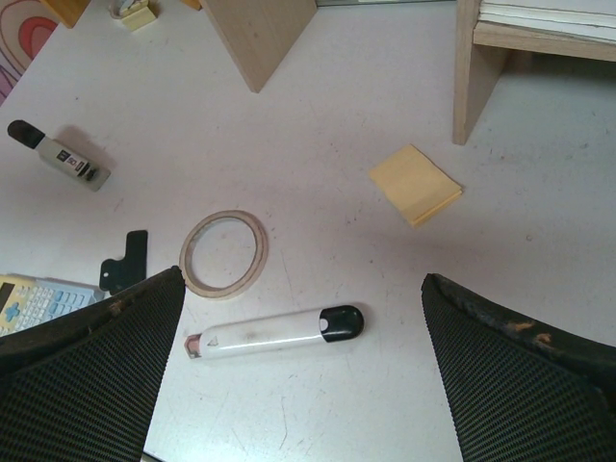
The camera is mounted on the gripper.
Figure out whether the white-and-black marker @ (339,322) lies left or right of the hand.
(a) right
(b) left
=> a
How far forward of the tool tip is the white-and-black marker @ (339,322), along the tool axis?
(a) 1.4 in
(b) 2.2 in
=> b
